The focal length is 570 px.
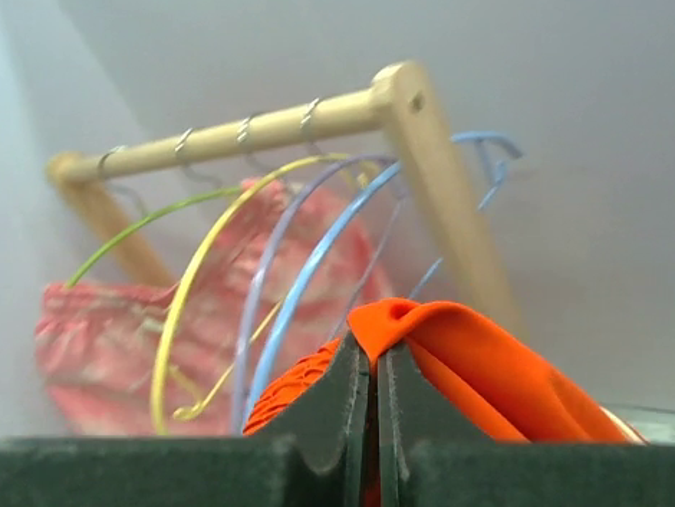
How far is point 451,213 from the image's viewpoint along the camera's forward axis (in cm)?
40.2

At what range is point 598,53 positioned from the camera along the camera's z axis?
49.3 cm

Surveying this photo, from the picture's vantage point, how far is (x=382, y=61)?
2.026 feet

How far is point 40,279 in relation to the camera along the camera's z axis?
0.774m

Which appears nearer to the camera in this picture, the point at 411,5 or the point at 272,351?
the point at 272,351

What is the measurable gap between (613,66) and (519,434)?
46.6cm

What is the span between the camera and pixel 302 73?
2.256ft

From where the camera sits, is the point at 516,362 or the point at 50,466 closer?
the point at 50,466

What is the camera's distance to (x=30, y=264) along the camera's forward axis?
766 mm

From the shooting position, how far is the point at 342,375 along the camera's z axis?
0.107 metres

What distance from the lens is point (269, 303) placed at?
72.2 centimetres

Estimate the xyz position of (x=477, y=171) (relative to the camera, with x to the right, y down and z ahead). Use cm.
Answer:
(16.0, -9.3, 63.6)

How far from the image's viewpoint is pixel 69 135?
2.656 ft

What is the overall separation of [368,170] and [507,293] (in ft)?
0.968

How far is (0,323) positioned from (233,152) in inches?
17.97

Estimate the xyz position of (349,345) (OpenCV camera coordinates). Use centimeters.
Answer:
(0.3, 2.1, 12.7)

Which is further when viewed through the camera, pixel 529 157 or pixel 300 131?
pixel 529 157

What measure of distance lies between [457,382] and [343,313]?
23.80 inches

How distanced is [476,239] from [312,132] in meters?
0.146

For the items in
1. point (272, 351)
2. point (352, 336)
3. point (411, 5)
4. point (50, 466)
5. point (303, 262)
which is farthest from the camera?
point (303, 262)

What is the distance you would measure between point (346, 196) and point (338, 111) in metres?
0.337

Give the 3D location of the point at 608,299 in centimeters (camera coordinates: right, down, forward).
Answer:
(32.7, 5.5, 65.6)

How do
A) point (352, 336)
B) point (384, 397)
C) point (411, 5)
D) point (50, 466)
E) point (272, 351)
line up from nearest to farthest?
point (50, 466) < point (384, 397) < point (352, 336) < point (272, 351) < point (411, 5)
